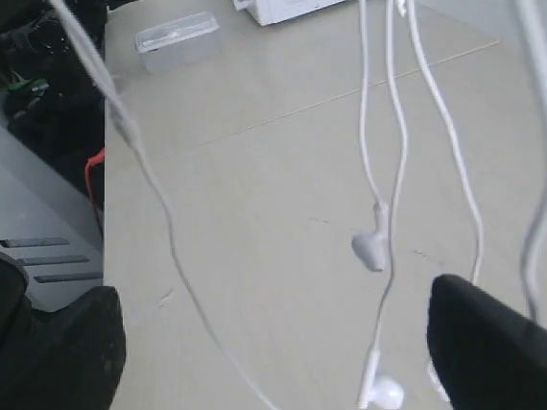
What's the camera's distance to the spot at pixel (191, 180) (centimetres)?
Close to 68.8 centimetres.
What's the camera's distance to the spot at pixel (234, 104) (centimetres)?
Close to 83.8 centimetres.
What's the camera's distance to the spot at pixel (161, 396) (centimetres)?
Close to 44.4 centimetres.
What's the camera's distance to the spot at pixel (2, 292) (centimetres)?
Close to 36.5 centimetres.
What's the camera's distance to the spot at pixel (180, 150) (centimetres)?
Close to 75.9 centimetres.
